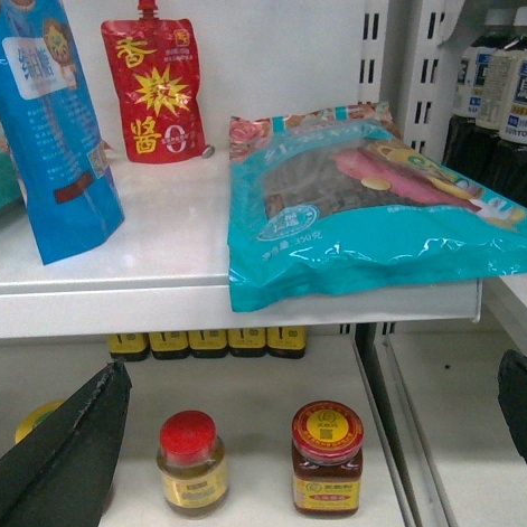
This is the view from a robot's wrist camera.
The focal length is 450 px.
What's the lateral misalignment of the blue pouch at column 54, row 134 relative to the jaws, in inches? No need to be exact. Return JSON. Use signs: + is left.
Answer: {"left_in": 6}
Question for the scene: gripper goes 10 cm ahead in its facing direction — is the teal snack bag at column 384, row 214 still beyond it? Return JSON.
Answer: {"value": true}
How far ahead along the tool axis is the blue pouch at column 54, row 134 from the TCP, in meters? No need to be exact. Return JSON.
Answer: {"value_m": 0.22}
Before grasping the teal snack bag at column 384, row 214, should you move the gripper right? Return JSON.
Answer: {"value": true}
